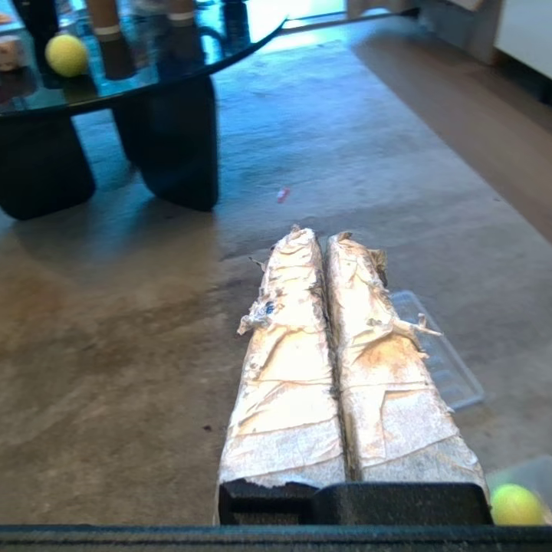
**Question:** Would tapping the ball from the left move it closer to the middle of the image? Answer in JSON.
**Answer:** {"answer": "yes"}

**Question:** Which border of the frame, left or right, lies furthest from the die near (5, 53)? Answer in JSON.
**Answer:** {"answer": "right"}

**Question:** In a per-half count of items, which half's total, left or right, does the die near (5, 53) add to? Answer in JSON.
**Answer:** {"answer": "left"}

